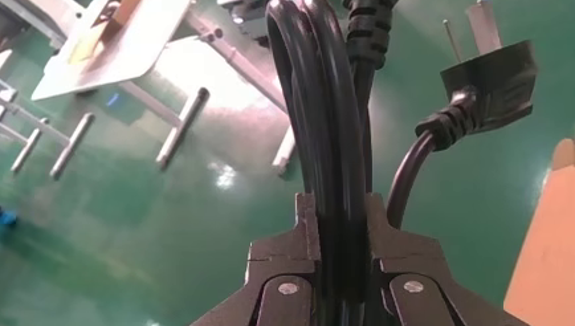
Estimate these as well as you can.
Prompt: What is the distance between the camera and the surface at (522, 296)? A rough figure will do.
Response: 65 centimetres.

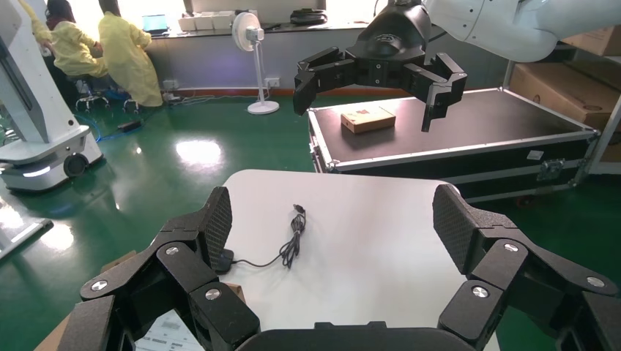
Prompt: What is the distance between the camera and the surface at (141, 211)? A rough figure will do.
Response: 201 centimetres.

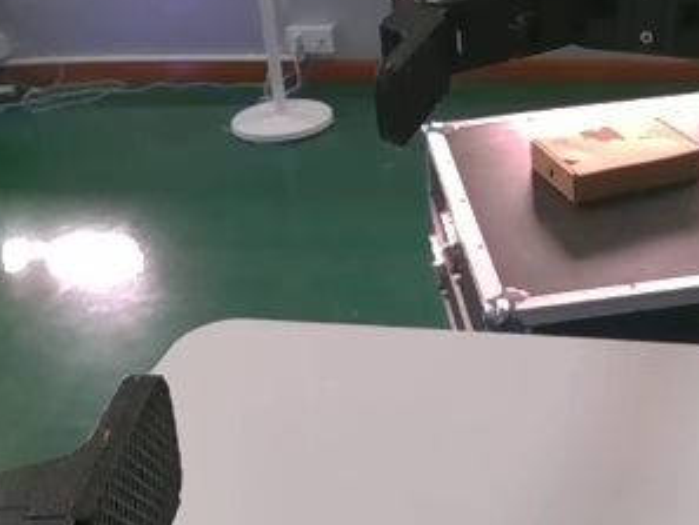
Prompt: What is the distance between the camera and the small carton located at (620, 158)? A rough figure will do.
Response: 165 centimetres.

